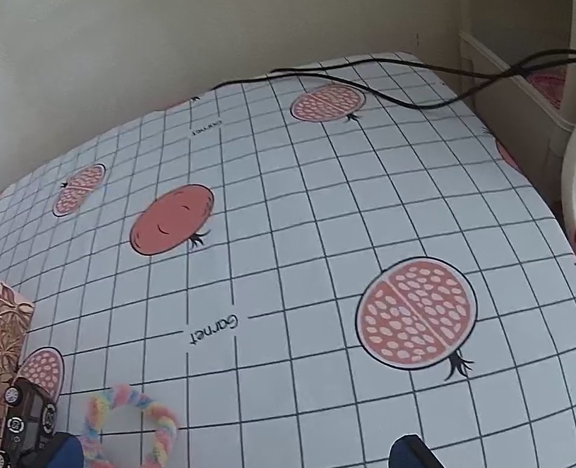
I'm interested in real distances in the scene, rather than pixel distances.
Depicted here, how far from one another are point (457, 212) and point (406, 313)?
8.2 cm

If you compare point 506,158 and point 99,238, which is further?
point 99,238

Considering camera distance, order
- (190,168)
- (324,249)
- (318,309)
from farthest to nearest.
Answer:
(190,168), (324,249), (318,309)

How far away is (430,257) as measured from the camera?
8.11 inches

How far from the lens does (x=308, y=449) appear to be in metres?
0.151

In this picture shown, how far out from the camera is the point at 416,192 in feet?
0.785

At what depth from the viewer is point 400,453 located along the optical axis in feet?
0.291

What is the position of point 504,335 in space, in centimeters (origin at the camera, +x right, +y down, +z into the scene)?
(11.7, 4.5, 16.8)

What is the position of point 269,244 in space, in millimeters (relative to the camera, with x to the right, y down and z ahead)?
(-11, 6, 234)

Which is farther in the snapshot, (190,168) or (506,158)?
(190,168)

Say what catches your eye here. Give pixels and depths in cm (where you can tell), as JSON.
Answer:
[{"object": "hair tie", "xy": [131, 438]}, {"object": "white grid cloth", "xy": [317, 264], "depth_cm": 21.7}, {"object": "black cable", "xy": [372, 91]}, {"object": "toy car", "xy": [26, 426], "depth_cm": 15.6}]

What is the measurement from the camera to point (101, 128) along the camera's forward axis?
0.445 meters

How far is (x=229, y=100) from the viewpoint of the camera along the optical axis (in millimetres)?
369

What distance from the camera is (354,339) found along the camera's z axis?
18.3 cm

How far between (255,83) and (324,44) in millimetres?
109

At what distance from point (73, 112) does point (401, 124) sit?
15.54 inches

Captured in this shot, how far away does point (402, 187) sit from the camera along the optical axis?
0.245m

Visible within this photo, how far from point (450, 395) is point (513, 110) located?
1.093 feet
